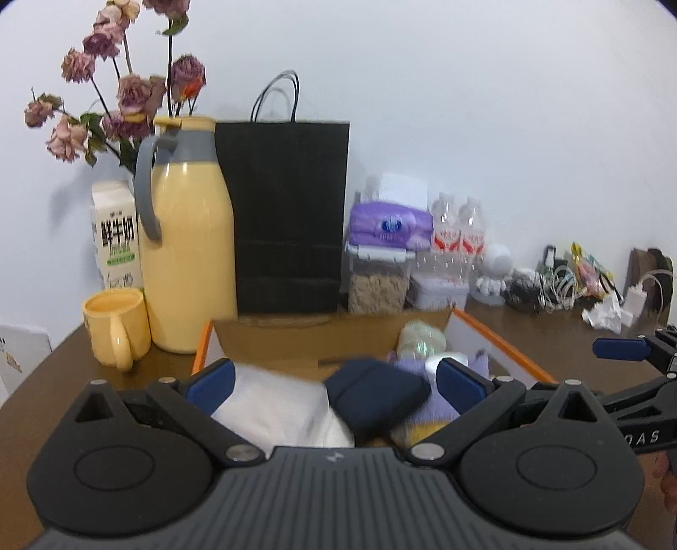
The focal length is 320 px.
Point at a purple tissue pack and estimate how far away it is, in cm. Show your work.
Pixel: (377, 224)
Edge pixels: (349, 222), (432, 228)
Size in pixels = sqrt((432 - 349)^2 + (228 - 222)^2) = 83 px
Physical size ≈ 13.4 cm
Distance from the camera = focal length * physical size / size in pixels = 320 * 13.4 / 83 = 51.7 cm
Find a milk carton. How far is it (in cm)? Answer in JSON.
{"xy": [114, 209], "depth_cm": 39.7}
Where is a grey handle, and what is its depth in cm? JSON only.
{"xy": [144, 161], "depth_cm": 27.9}
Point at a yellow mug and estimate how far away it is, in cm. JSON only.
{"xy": [116, 316], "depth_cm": 31.6}
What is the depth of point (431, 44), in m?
0.512
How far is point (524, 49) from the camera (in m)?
0.520
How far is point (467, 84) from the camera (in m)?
0.551
